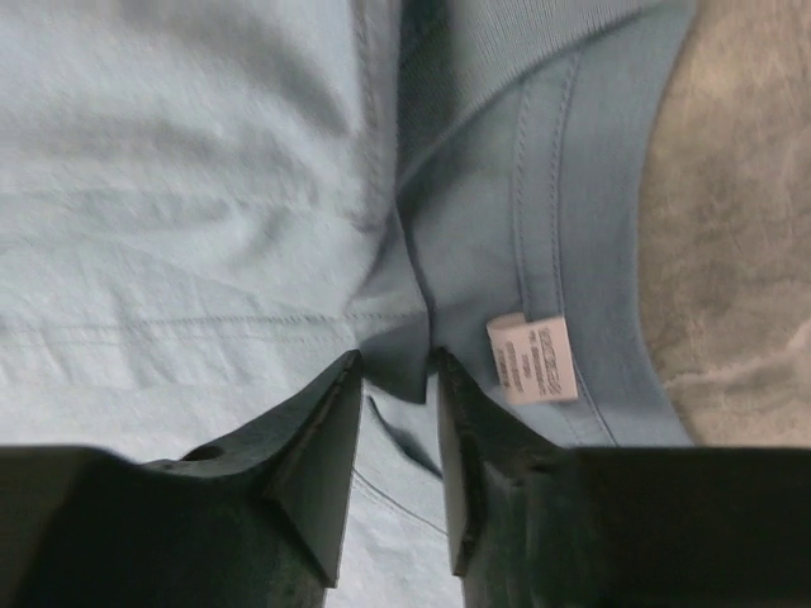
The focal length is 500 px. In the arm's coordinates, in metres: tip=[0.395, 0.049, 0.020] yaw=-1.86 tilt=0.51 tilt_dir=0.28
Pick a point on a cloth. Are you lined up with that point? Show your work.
Cloth: at (223, 218)
Where the gripper would land: (398, 363)
Gap right in the picture ~ -0.028 m
Gap up in the picture ~ 0.050 m
Picture right, in the arm's axes = (cos(yaw), sin(yaw)) = (cos(-1.86), sin(-1.86)) = (-0.285, -0.958)
Picture up, in the arm's axes = (-sin(yaw), cos(yaw)) = (0.958, -0.285)
Move = gap right * picture right + gap up * picture up = -0.028 * (-0.285, -0.958) + 0.050 * (0.958, -0.285) = (0.056, 0.013) m
Target = tip + move = (0.395, 0.049) + (0.056, 0.013) = (0.451, 0.062) m
Distance to move = sqrt(0.056**2 + 0.013**2) = 0.057 m
Lined up (within 0.02 m)? 0.057 >= 0.02, so no
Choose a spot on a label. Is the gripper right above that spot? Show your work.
Label: at (530, 351)
Where the gripper would land: (398, 363)
Gap right in the picture ~ 0.038 m
Gap up in the picture ~ 0.008 m
Picture right, in the arm's axes = (cos(yaw), sin(yaw)) = (cos(-1.86), sin(-1.86)) = (-0.285, -0.958)
Picture up, in the arm's axes = (-sin(yaw), cos(yaw)) = (0.958, -0.285)
Move = gap right * picture right + gap up * picture up = 0.038 * (-0.285, -0.958) + 0.008 * (0.958, -0.285) = (-0.003, -0.039) m
Target = tip + move = (0.395, 0.049) + (-0.003, -0.039) = (0.392, 0.010) m
Distance to move = sqrt((-0.003)**2 + (-0.039)**2) = 0.039 m
Lined up (within 0.02 m)? 0.039 >= 0.02, so no
